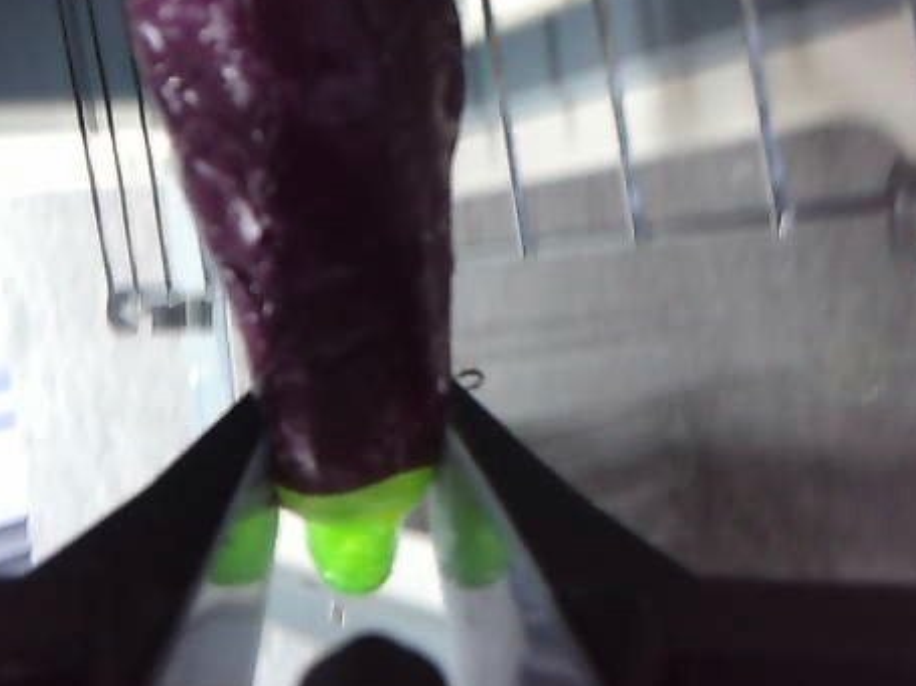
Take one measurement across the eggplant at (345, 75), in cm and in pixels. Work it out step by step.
Actual span ≈ 3.3 cm
Edge pixels: (170, 133), (459, 39)
Apparent span = √((459 - 170)² + (133 - 39)²) = 304 px
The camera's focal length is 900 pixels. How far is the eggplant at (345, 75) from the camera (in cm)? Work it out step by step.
Distance = focal length · actual span / apparent span = 900 · 3.3 / 304 = 9.8 cm
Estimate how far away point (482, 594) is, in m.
0.099
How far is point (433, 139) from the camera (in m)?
0.100
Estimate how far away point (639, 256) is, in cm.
23.1
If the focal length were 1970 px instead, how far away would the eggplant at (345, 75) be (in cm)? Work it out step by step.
Distance = focal length · actual span / apparent span = 1970 · 3.3 / 304 = 21.4 cm
